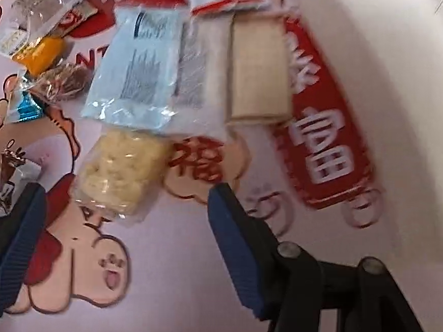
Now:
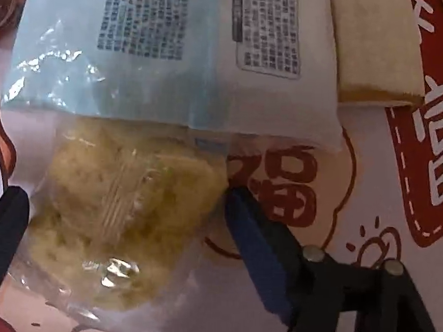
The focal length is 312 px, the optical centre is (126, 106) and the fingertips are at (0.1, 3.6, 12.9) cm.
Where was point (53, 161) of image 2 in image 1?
[98, 145]
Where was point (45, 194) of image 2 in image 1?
[93, 161]
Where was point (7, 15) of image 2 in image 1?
[82, 86]
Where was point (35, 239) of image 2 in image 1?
[86, 179]
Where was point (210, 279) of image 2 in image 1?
[168, 208]
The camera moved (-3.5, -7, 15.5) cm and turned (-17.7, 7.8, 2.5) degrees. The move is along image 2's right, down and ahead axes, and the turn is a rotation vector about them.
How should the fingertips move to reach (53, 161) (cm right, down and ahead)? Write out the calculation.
In image 1: (98, 145)
Lens distortion: small
Without the rotation = (98, 145) rotated by (17.7, -7.8, -2.5) degrees = (53, 50)
Shift in y = 50 - 161 = -111 px
Pixels from centre = 50 - 106 = -56 px
Depth = (focal length * move down - pixels from centre * move ahead) / shift = (312 * (-7) - (-56) * 15.5) / (-111) = (-2184 - (-868)) / (-111) = -1316 / (-111) = 11.9 cm
Right of the camera = (x - centre x) * depth / focal length = (53 - 126) * 11.9 / 312 = -2.8 cm
Down from the camera = (y - centre y) * depth / focal length = (161 - 106) * 11.9 / 312 = 2.1 cm
Offset = (right, down, depth) - fingertips = (-2.8, 2.1, 11.9) - (0.1, 3.6, 12.9) = (-2.9, -1.5, -1.0) cm
Between the fingers? maybe
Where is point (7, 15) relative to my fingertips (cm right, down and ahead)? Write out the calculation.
In image 1: (82, 86)
Lens distortion: too large to triangulate
Depth by eye ~ 13.0 cm
Right of the camera ~ -5.4 cm
Down from the camera ~ -4.2 cm
Offset = (right, down, depth) - fingertips = (-5.4, -4.2, 13.0) - (0.1, 3.6, 12.9) = (-5.5, -7.8, 0.1) cm
Between the fingers? no
